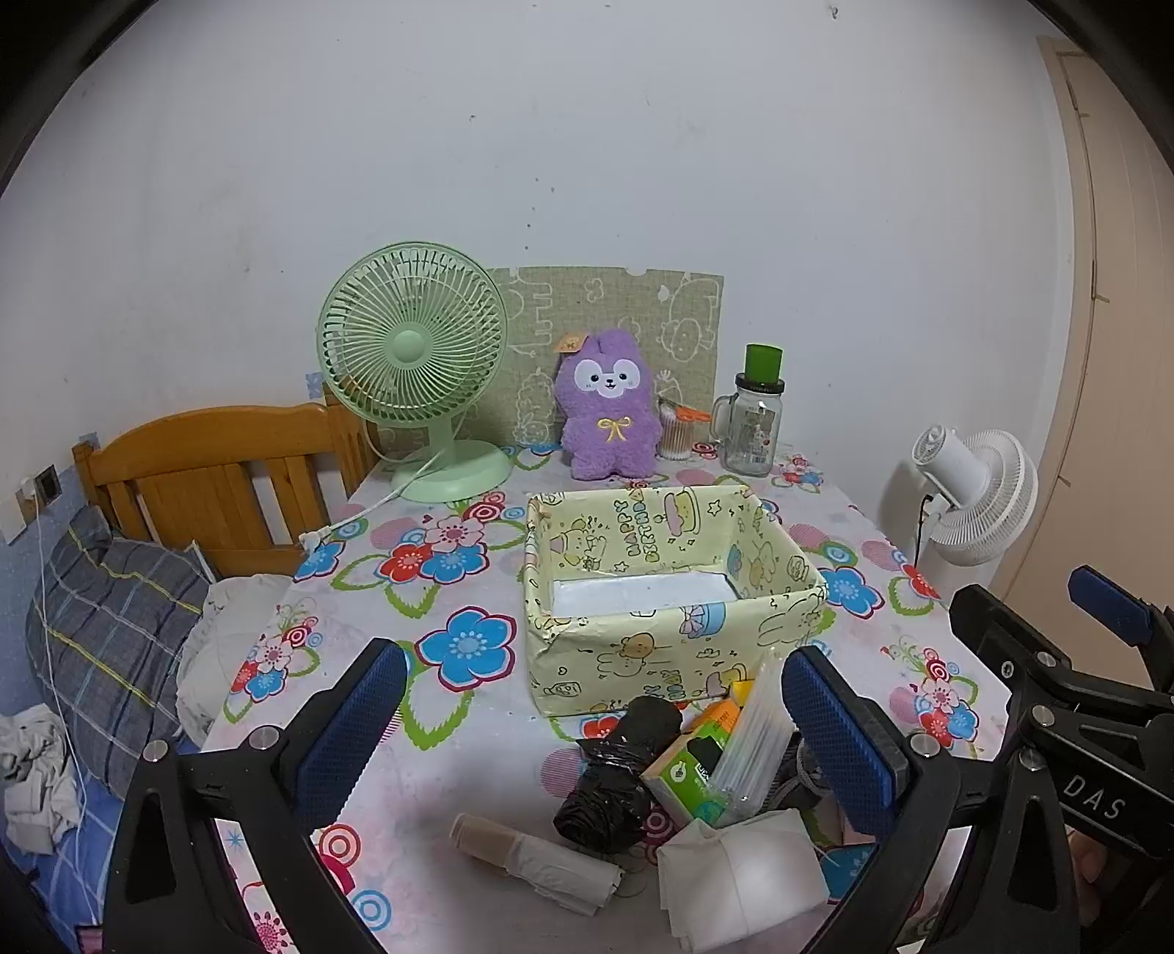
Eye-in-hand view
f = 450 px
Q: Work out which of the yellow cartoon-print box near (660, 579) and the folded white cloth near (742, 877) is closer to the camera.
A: The folded white cloth is nearer the lens.
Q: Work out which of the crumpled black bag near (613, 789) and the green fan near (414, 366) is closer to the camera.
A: The crumpled black bag is nearer the lens.
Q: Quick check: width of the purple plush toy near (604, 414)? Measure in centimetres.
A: Close to 13.0 centimetres.
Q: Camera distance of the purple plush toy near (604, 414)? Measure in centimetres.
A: That's 59.1 centimetres.
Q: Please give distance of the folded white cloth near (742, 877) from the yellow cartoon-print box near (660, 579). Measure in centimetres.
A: It comes to 28.0 centimetres.
